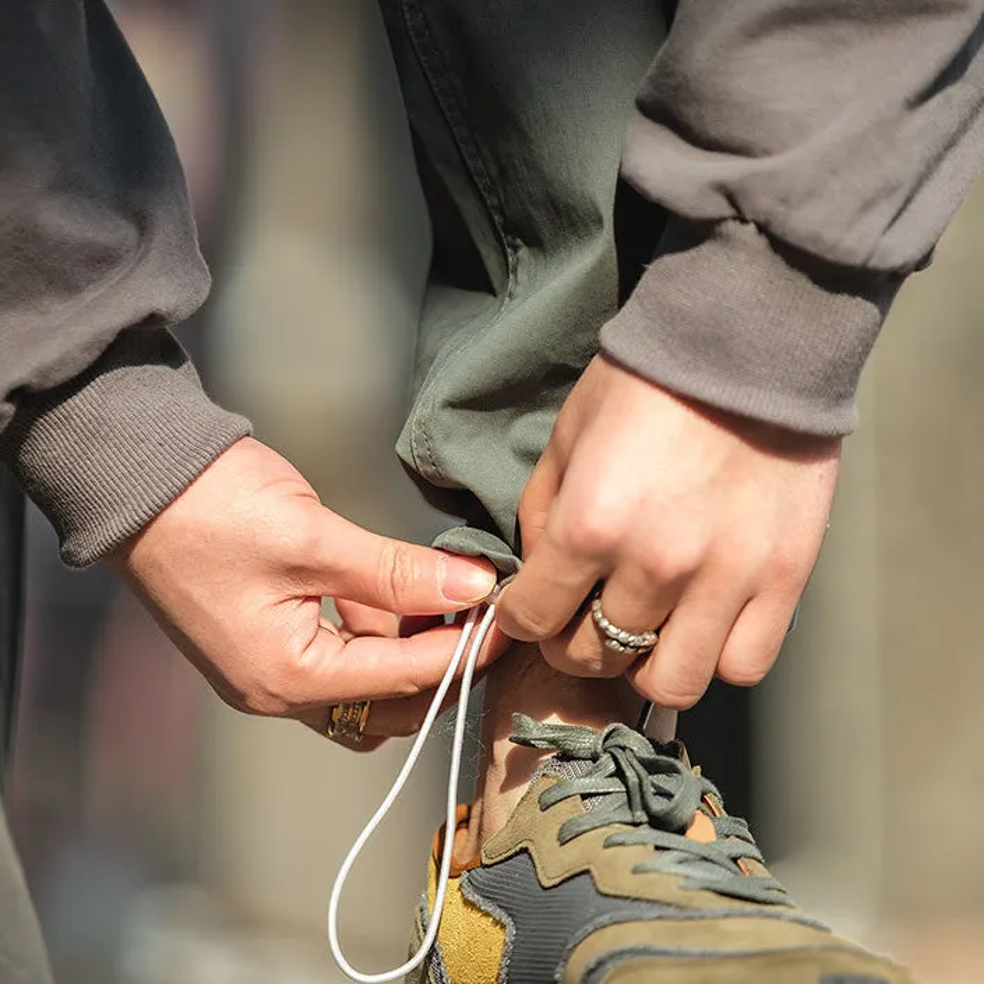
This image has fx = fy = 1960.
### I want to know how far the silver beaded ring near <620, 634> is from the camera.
62.4 cm

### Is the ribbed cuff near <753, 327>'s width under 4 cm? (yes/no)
No

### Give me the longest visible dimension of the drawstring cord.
14.4 cm

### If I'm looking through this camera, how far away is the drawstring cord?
67.3 cm

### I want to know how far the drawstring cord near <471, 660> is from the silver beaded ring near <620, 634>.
7.0 cm

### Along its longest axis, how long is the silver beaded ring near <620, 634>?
2.3 cm

